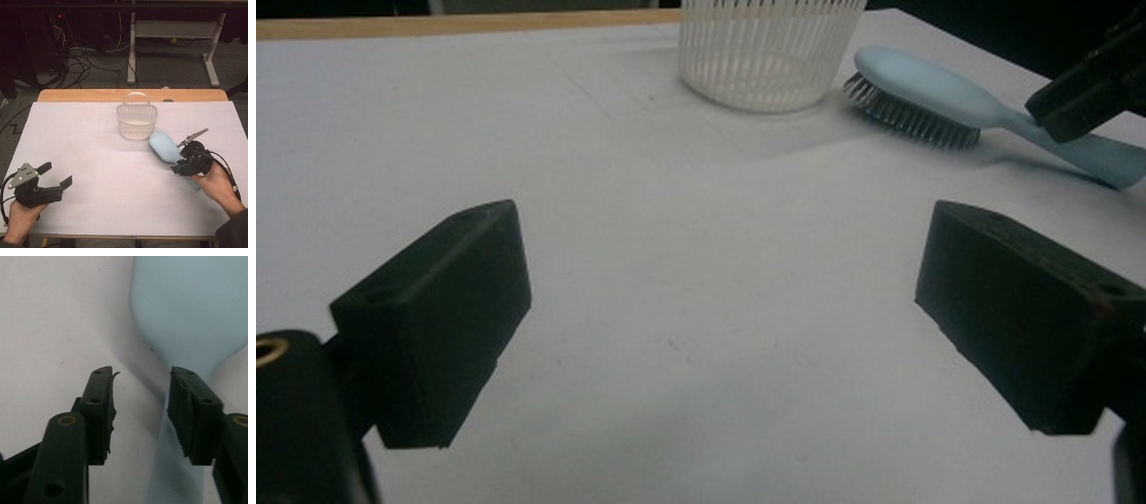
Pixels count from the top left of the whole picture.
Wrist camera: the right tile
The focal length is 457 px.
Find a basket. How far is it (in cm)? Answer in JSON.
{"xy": [764, 53], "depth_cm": 30.1}
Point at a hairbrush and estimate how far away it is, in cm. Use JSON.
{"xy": [926, 88], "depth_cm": 33.4}
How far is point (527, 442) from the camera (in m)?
0.142
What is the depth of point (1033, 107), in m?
0.323
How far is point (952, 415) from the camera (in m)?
0.177
